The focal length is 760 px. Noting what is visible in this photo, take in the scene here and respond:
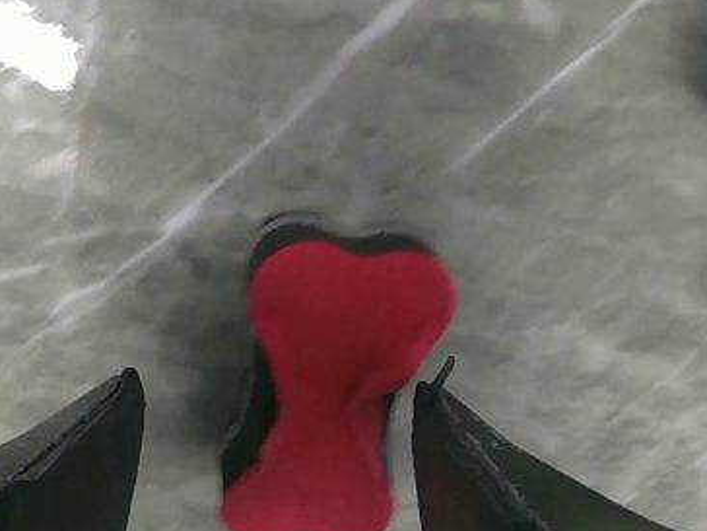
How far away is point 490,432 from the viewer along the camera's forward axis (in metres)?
0.115

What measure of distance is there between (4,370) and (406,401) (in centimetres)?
8.9

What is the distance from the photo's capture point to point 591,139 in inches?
5.98

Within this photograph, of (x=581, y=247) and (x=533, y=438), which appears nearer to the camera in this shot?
(x=581, y=247)

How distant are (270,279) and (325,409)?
30 mm

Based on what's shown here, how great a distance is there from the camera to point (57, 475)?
0.317ft

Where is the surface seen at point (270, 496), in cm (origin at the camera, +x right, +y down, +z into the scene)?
(-1.7, 4.8, 15.6)

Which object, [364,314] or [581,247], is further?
[581,247]

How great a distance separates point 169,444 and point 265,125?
0.078 meters

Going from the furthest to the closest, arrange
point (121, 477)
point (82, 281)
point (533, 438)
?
point (533, 438) > point (82, 281) > point (121, 477)

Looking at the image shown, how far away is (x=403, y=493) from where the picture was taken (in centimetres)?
18.6

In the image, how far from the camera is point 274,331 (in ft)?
0.460

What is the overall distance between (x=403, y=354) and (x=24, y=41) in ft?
0.289

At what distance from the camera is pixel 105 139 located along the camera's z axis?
0.140m

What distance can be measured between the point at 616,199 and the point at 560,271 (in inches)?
0.72

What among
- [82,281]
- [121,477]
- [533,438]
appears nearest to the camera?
[121,477]

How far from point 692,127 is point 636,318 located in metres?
0.043

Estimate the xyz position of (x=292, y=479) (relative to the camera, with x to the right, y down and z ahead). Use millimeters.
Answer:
(-13, 44, 155)

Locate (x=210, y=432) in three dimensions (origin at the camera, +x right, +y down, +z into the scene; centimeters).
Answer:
(-3.3, 3.8, 17.1)

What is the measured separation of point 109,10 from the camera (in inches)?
5.14

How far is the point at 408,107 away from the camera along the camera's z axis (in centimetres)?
14.5

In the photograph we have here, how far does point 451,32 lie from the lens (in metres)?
0.140
